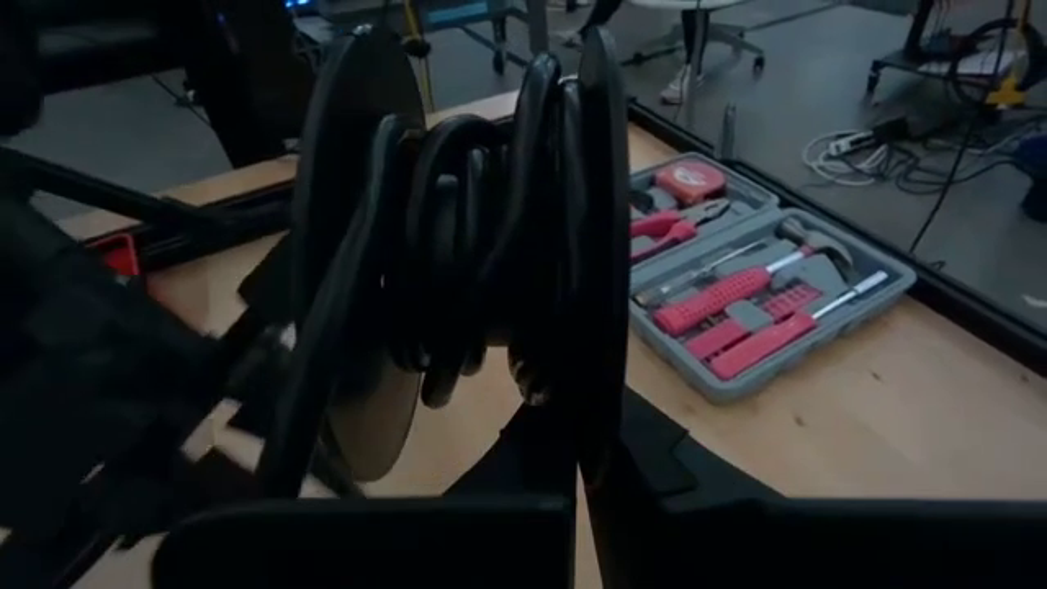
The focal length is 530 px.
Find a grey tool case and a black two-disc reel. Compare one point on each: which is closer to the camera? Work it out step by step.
Grey tool case: pixel (815, 278), depth ≈ 41.6 cm
Black two-disc reel: pixel (460, 220), depth ≈ 9.4 cm
Comparison: 9.4 < 41.6
Closer: black two-disc reel
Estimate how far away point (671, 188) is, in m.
0.522
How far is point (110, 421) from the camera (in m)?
0.167
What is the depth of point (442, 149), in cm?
9.7
